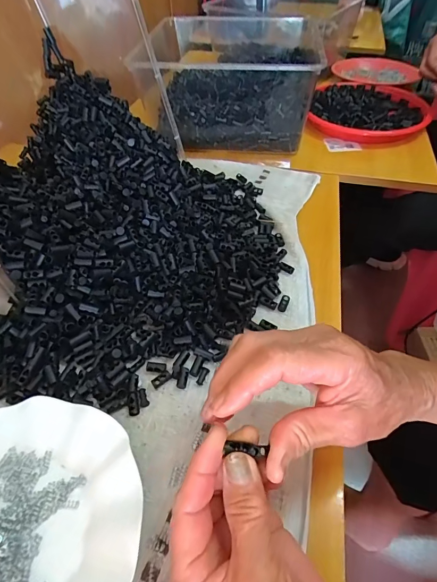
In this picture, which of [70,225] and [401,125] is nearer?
[70,225]

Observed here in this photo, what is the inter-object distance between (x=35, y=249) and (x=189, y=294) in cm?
15.7

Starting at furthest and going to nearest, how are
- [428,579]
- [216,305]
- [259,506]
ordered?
[428,579]
[216,305]
[259,506]

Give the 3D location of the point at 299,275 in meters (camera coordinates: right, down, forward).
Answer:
(0.095, -0.019, 0.421)

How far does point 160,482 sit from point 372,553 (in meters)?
0.577

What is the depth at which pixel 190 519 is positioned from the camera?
0.200 metres

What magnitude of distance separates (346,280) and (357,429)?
84.7 centimetres

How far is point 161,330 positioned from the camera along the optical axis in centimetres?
35.7

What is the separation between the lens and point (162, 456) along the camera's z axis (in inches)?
11.79

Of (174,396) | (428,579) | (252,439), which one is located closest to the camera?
(252,439)

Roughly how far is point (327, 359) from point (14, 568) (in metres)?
0.246

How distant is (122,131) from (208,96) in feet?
1.080

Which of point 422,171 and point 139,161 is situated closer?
point 139,161

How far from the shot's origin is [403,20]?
1330 millimetres

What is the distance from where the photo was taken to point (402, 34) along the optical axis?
1356 mm

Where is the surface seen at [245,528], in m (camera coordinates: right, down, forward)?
(0.014, 0.121, 0.189)

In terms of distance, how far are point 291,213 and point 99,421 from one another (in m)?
0.348

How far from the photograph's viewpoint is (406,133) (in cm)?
60.1

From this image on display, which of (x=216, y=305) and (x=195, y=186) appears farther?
(x=195, y=186)

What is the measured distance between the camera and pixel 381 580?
2.070ft

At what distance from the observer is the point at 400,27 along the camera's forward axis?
53.47 inches

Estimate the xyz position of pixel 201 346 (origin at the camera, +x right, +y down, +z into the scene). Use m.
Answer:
(-0.016, 0.054, 0.357)

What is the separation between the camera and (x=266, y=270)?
41.0 centimetres
